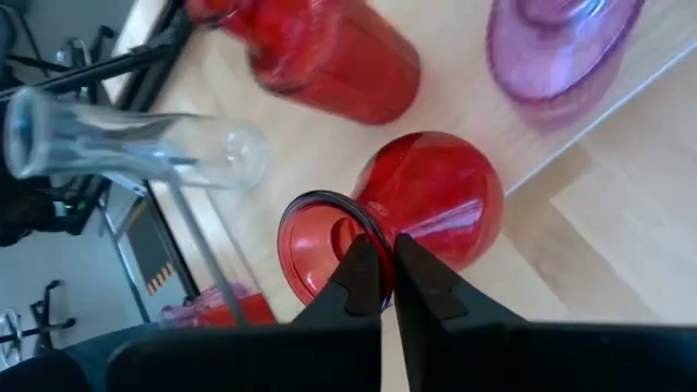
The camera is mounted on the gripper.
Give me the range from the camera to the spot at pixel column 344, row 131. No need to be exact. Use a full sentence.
The spot at pixel column 344, row 131 lies at roughly 24 centimeters from the camera.
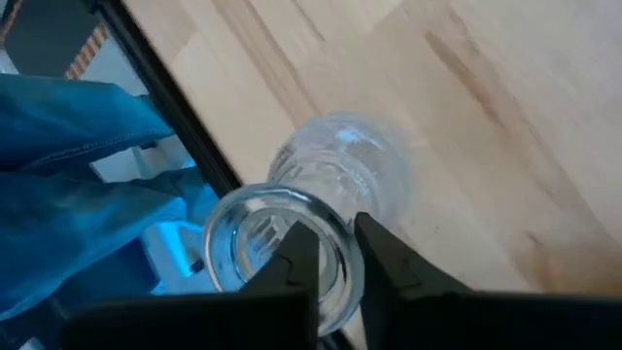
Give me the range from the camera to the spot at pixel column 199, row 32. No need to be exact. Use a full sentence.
The spot at pixel column 199, row 32 lies at roughly 25 centimeters from the camera.
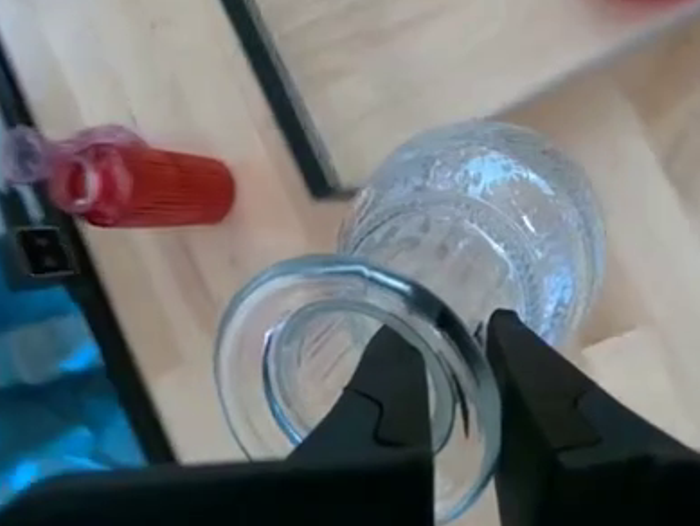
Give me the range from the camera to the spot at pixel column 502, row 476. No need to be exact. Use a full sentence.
The spot at pixel column 502, row 476 lies at roughly 9 centimeters from the camera.
